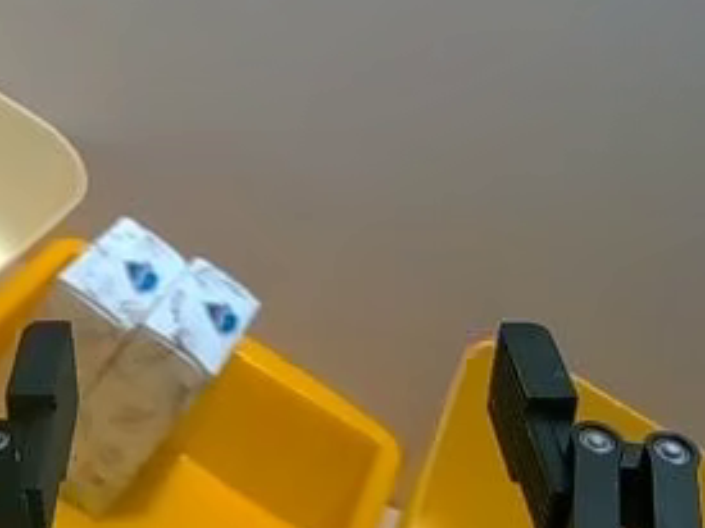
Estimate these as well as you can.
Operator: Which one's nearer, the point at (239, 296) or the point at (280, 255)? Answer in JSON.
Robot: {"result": "point at (239, 296)"}
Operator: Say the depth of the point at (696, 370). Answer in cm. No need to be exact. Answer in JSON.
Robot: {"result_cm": 46}
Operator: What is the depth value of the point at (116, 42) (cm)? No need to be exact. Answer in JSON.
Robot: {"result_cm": 47}
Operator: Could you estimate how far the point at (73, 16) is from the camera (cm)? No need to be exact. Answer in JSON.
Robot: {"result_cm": 47}
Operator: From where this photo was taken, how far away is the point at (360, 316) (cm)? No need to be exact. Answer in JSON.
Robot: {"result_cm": 50}
